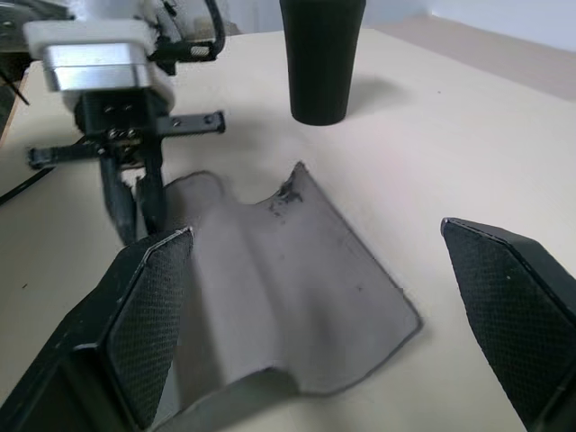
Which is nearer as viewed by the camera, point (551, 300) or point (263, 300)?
point (551, 300)

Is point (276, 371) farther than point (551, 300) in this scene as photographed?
Yes

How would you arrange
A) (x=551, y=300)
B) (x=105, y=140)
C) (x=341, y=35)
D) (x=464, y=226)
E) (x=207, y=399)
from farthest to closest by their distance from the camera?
1. (x=341, y=35)
2. (x=105, y=140)
3. (x=207, y=399)
4. (x=464, y=226)
5. (x=551, y=300)

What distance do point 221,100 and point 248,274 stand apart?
10.70 inches

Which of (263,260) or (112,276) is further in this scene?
(263,260)

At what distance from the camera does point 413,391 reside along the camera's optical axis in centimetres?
15.3

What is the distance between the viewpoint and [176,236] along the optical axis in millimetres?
88

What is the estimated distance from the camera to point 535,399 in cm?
6.5

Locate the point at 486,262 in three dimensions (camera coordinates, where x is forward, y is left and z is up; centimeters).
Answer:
(8.0, -4.6, -1.1)

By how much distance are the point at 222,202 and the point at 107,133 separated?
3.71 inches

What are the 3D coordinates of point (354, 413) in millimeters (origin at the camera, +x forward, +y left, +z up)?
(148, -30, -83)

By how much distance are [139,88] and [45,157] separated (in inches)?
2.76

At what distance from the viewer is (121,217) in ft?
0.684

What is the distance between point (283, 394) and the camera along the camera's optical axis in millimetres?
156

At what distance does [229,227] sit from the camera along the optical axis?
245 mm

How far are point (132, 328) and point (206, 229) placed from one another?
0.598 feet

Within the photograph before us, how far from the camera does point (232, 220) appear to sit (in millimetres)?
251

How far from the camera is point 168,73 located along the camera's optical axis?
24.0cm

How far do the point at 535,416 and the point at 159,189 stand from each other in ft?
0.683

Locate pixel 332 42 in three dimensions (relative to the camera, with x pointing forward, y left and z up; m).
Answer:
(0.314, -0.043, 0.154)

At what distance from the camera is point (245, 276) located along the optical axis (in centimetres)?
21.2

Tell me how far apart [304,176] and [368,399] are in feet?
0.580

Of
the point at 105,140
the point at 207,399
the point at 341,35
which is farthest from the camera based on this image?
the point at 341,35
